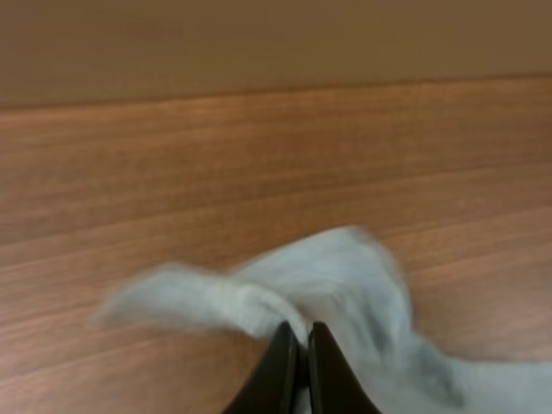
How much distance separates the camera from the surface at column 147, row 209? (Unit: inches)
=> 10 inches
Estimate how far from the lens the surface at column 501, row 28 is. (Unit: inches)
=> 11 inches
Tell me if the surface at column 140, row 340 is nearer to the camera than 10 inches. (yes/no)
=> Yes
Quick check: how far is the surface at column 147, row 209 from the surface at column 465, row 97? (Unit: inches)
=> 11 inches
